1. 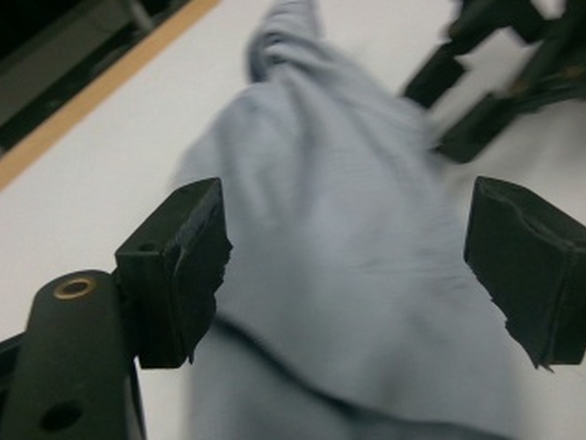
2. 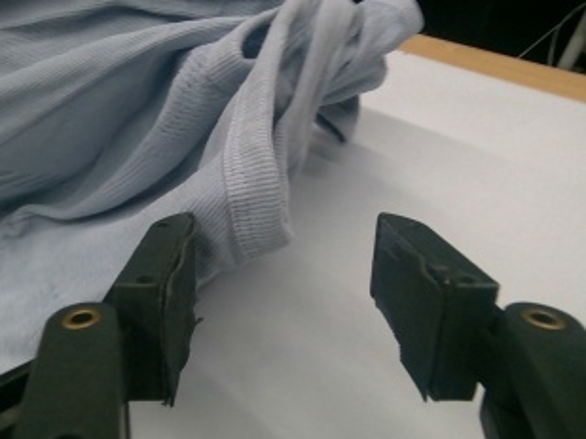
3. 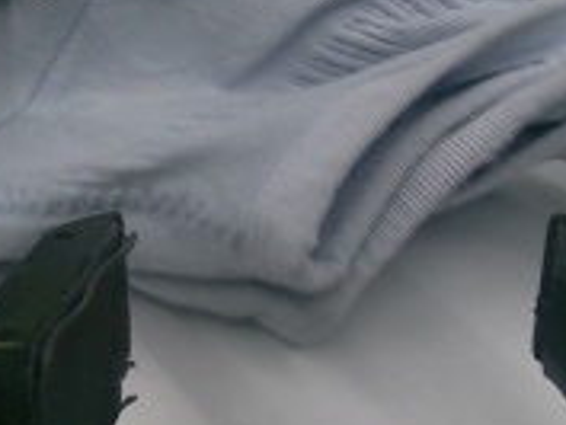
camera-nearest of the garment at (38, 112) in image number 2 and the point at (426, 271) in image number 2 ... the point at (426, 271) in image number 2
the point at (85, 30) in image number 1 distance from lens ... 1583 mm
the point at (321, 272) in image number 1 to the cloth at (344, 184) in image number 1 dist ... 50 mm
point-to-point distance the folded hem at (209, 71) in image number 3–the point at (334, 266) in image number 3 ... 65 mm
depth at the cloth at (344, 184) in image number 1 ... 209 mm
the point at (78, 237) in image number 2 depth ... 170 mm
